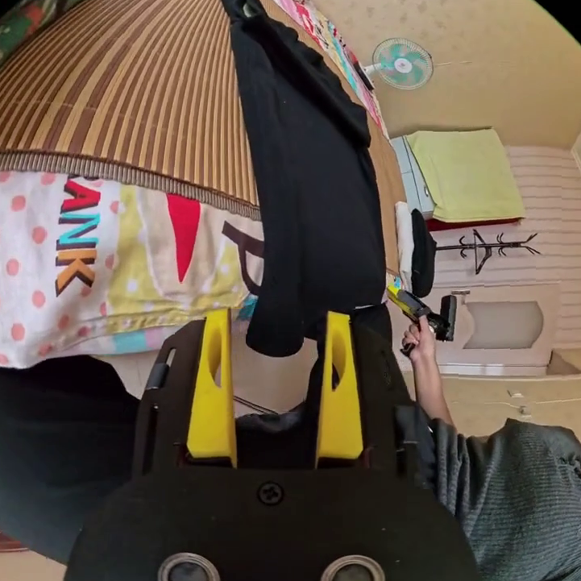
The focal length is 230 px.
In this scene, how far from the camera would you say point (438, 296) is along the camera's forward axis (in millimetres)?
2207

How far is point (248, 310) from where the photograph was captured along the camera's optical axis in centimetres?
28.9

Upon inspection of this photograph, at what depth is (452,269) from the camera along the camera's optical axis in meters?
2.197

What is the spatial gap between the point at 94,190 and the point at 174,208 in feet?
0.252

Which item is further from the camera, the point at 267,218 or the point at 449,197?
the point at 449,197

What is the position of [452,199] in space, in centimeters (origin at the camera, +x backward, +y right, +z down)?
(-185.8, 161.4, -95.2)

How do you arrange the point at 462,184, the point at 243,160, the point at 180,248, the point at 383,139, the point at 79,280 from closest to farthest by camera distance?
the point at 79,280
the point at 180,248
the point at 243,160
the point at 383,139
the point at 462,184

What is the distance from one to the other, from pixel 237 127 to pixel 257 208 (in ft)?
0.411

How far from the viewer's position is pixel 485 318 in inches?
75.91

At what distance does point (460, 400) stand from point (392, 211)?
1316 mm

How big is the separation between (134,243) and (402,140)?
2794 millimetres

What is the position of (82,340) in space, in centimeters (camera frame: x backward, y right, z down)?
(-15.2, -19.3, 4.0)

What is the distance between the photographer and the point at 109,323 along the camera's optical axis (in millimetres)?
164

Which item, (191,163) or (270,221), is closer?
(191,163)

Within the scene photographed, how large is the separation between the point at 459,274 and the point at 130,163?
2846 millimetres

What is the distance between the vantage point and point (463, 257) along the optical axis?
2092 millimetres

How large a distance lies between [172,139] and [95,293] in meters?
0.168

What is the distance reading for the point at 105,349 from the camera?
0.177m

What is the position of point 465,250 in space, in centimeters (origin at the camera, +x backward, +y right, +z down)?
(-204.9, 190.6, -49.0)

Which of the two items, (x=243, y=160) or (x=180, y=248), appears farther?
(x=243, y=160)

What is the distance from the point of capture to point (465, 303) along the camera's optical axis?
2062 mm

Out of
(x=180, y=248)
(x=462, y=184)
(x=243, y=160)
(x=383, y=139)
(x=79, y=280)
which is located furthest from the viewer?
(x=462, y=184)

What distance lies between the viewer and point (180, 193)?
7.89 inches
